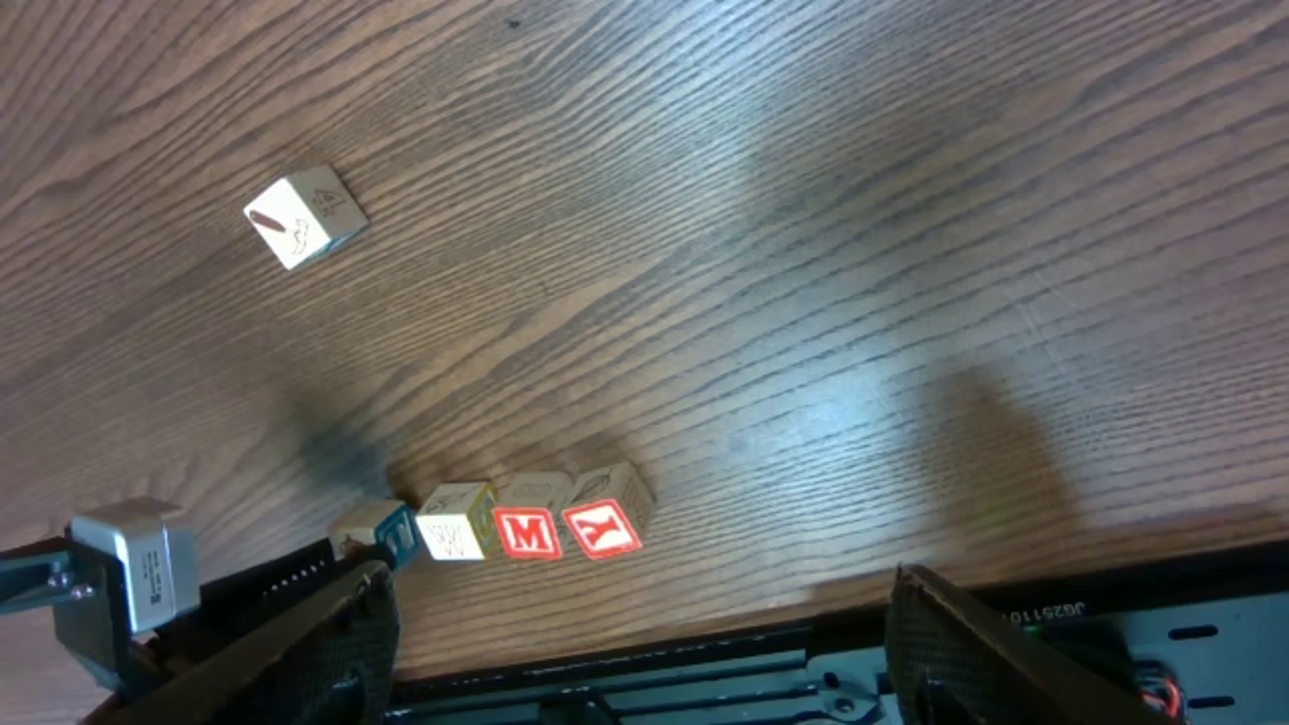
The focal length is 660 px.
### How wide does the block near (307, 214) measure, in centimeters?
3.9 cm

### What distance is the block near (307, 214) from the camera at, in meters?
0.265 m

